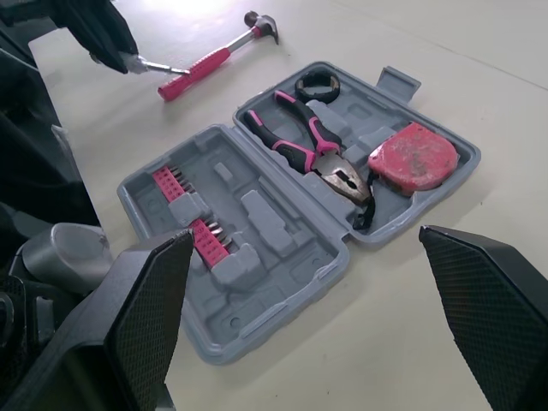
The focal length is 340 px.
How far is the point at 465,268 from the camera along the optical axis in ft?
0.26

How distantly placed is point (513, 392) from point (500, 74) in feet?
1.17

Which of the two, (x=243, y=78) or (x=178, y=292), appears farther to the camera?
(x=243, y=78)

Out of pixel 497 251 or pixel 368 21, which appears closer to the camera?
pixel 497 251

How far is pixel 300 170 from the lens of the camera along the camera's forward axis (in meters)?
0.29

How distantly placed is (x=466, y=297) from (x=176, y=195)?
255 mm

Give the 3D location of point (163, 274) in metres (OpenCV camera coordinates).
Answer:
(-0.026, 0.016, 0.078)

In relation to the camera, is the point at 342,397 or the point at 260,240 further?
the point at 260,240

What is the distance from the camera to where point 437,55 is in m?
0.36

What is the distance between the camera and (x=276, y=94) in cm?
33.9

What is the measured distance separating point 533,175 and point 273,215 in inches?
7.94

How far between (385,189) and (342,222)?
1.89 inches

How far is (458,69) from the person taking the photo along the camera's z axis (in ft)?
1.13

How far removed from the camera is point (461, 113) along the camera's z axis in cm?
30.8

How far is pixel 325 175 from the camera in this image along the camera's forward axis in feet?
0.91

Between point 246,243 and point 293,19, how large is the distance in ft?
1.21

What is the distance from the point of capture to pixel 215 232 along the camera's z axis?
0.27 meters

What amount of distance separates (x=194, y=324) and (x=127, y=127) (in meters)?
0.28

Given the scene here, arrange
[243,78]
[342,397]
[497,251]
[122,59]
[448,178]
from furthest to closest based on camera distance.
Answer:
[243,78], [122,59], [448,178], [342,397], [497,251]

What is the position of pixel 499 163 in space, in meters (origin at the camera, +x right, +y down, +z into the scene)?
(0.179, -0.035, 0.269)

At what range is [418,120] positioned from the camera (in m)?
0.28

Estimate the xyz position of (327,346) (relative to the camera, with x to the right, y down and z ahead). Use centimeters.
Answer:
(3.3, 9.0, 21.8)

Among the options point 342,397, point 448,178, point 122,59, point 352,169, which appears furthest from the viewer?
point 122,59
